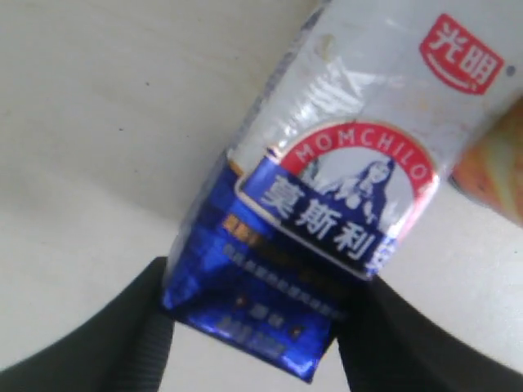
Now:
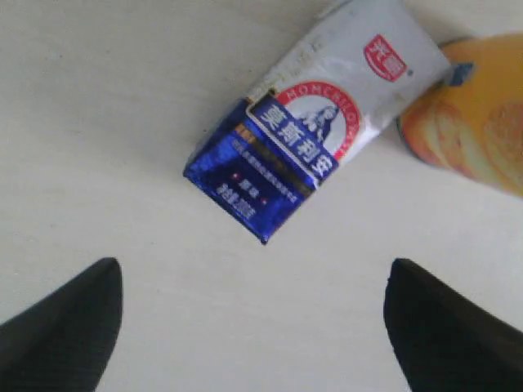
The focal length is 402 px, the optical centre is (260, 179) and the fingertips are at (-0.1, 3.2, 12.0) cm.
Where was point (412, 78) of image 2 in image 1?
[514, 80]
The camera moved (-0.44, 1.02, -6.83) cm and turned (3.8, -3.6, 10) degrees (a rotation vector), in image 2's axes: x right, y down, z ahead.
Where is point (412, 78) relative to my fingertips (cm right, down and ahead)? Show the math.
Match in image 1: (514, 80)
Lens distortion: small
Without the rotation = (514, 80) rotated by (-3.8, 3.6, -10) degrees = (526, 59)
Shift in x = 526 - 412 = 114 px
Pixels from centre = 526 - 260 = 266 px
Depth = (focal length * move right - pixels from centre * move ahead) / shift = (402 * (-0.44) - 266 * (-6.83)) / 114 = (-176.88 - (-1816.78)) / 114 = 1639.9 / 114 = 14.4 cm
Right of the camera = (x - centre x) * depth / focal length = (412 - 260) * 14.4 / 402 = 5.4 cm
Down from the camera = (y - centre y) * depth / focal length = (78 - 179) * 14.4 / 402 = -3.6 cm
Offset = (right, down, depth) - fingertips = (5.4, -3.6, 14.4) - (-0.1, 3.2, 12.0) = (5.5, -6.8, 2.4) cm
Between the fingers? no
